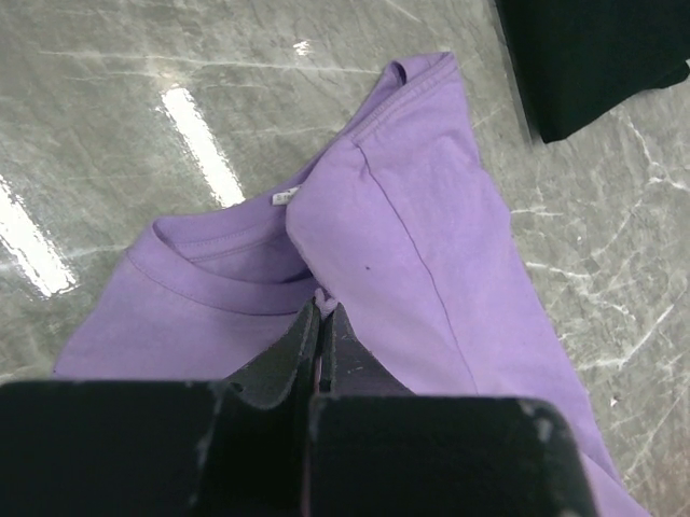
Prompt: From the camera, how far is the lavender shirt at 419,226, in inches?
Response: 11.1 inches

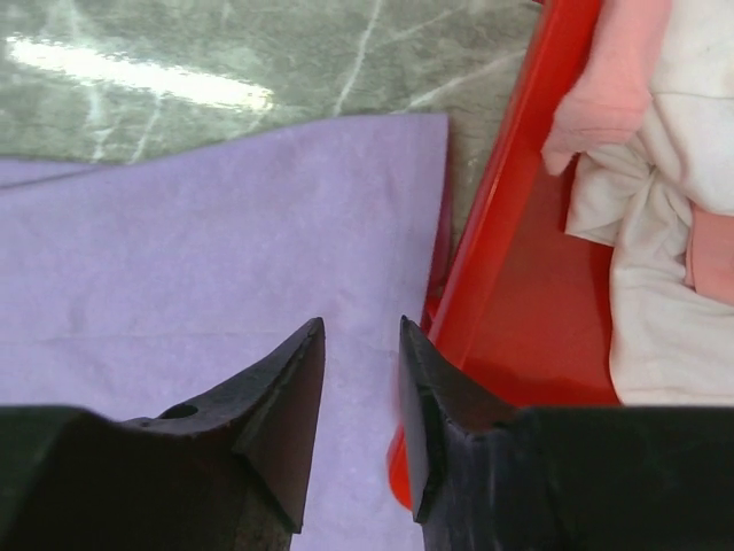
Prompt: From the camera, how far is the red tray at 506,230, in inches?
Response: 6.3 inches

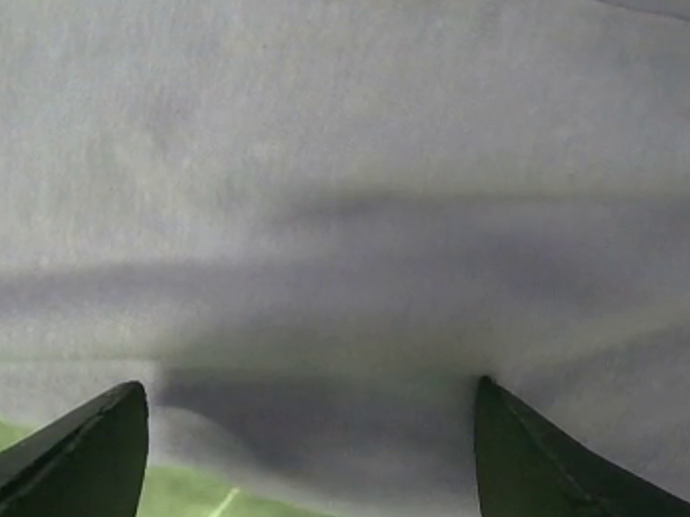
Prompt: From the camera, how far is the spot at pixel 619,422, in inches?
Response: 5.6 inches

